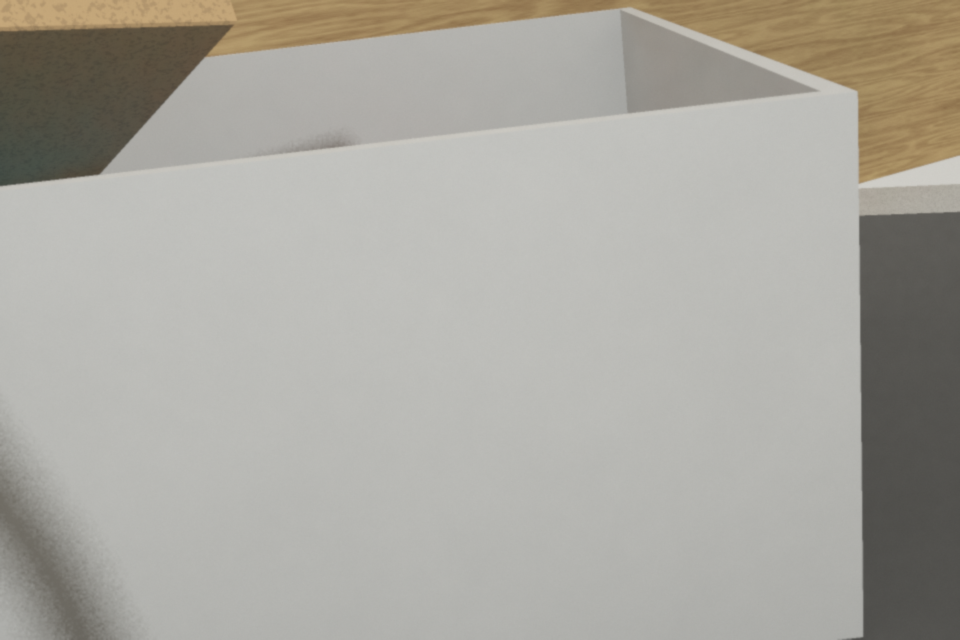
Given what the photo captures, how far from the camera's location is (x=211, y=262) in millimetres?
225

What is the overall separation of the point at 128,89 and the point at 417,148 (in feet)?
0.588

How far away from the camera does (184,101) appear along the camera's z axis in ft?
1.661

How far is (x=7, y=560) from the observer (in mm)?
245

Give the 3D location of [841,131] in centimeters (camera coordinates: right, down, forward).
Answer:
(6.9, -3.6, 22.0)

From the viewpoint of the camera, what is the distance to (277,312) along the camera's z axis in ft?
0.751

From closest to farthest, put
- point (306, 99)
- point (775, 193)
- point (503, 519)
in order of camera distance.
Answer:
point (775, 193) < point (503, 519) < point (306, 99)

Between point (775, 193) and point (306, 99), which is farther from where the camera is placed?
point (306, 99)

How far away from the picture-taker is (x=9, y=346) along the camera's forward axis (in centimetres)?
23.0

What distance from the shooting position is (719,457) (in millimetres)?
240

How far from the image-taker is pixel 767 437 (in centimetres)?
23.9

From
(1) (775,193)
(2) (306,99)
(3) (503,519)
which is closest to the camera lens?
(1) (775,193)

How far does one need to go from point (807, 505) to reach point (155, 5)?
222 mm

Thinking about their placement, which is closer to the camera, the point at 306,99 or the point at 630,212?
the point at 630,212

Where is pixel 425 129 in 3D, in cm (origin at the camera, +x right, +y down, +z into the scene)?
(-2.4, -8.5, 51.2)

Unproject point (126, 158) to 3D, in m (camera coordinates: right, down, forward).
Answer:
(-0.158, -0.072, 0.513)

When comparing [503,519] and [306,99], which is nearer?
[503,519]

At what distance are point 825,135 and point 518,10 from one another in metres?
3.535

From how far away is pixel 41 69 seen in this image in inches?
12.92

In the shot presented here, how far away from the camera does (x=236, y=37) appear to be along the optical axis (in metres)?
3.192

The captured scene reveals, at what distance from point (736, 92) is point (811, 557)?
119mm

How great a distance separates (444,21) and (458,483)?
11.151 ft

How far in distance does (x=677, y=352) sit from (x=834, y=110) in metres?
0.056
